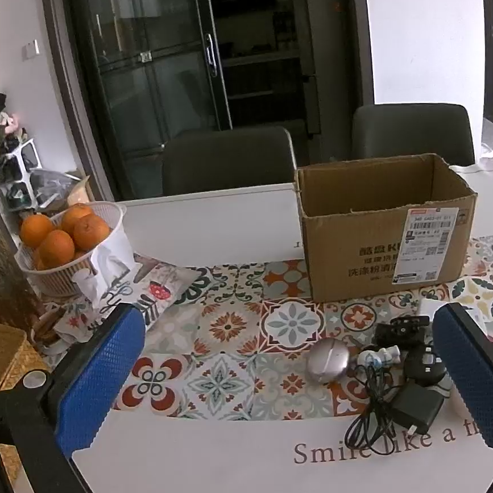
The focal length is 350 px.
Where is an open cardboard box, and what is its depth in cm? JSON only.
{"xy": [384, 224], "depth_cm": 43.2}
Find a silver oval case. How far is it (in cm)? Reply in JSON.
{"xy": [328, 361], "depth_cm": 38.4}
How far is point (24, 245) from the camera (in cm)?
60.2
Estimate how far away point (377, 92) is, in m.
1.57
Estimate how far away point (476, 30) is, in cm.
139.2
